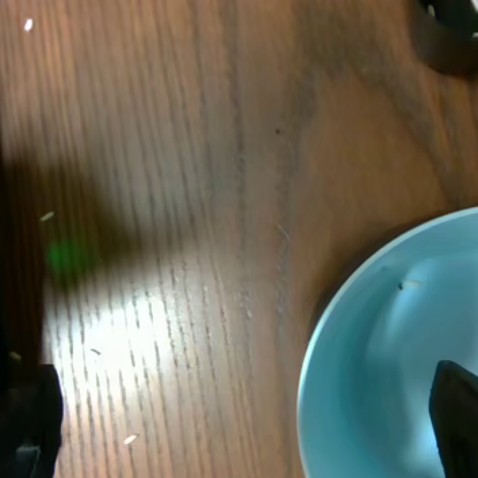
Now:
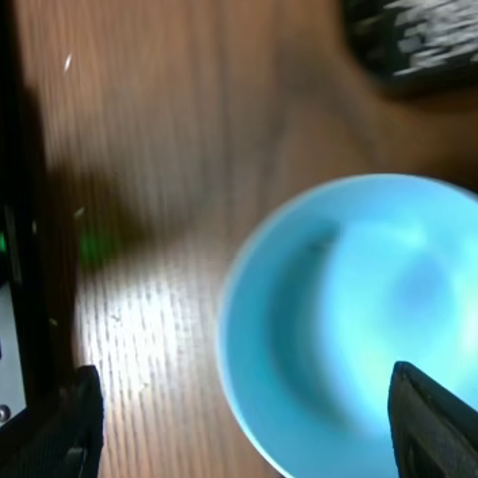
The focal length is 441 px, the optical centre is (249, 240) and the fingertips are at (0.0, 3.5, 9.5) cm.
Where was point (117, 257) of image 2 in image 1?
[96, 273]
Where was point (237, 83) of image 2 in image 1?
[249, 49]
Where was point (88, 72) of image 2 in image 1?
[56, 35]
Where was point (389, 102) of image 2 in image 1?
[446, 77]
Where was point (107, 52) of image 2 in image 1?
[80, 10]
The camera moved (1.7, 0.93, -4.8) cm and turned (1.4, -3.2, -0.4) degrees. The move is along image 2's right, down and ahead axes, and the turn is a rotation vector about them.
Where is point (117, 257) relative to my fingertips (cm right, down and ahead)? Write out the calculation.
Same point in image 1: (96, 273)
Lens distortion: small
Corrected for the turn = (96, 273) rotated by (-1.4, 3.2, 0.4) degrees = (123, 282)
Shift in y = 282 − 257 = 25 px
Pixels from centre = 282 − 240 = 42 px
Depth = (focal length × move down − pixels from centre × move ahead) ÷ shift = (441 × 0.93 − 42 × (-4.8)) ÷ 25 = (410.13 − (-201.6)) ÷ 25 = 611.73 ÷ 25 = 24.5 cm
Right of the camera = (x − centre x) × depth ÷ focal length = (117 − 249) × 24.5 ÷ 441 = -7.3 cm
Down from the camera = (y − centre y) × depth ÷ focal length = (257 − 240) × 24.5 ÷ 441 = 0.9 cm
Offset = (right, down, depth) − fingertips = (-7.3, 0.9, 24.5) − (0.0, 3.5, 9.5) = (-7.3, -2.6, 15.0) cm
Between the fingers? no
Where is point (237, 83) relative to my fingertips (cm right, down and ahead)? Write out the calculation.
Same point in image 1: (249, 49)
Lens distortion: small
Corrected for the turn = (249, 49) rotated by (-1.4, 3.2, 0.4) degrees = (275, 61)
Shift in x = 275 − 237 = 38 px
Pixels from centre = 275 − 249 = 26 px
Depth = (focal length × move right − pixels from centre × move ahead) ÷ shift = (441 × 1.7 − 26 × (-4.8)) ÷ 38 = (749.7 − (-124.8)) ÷ 38 = 874.5 ÷ 38 = 23.0 cm
Right of the camera = (x − centre x) × depth ÷ focal length = (237 − 249) × 23.0 ÷ 441 = -0.6 cm
Down from the camera = (y − centre y) × depth ÷ focal length = (83 − 240) × 23.0 ÷ 441 = -8.2 cm
Offset = (right, down, depth) − fingertips = (-0.6, -8.2, 23.0) − (0.0, 3.5, 9.5) = (-0.6, -11.7, 13.5) cm
Between the fingers? no
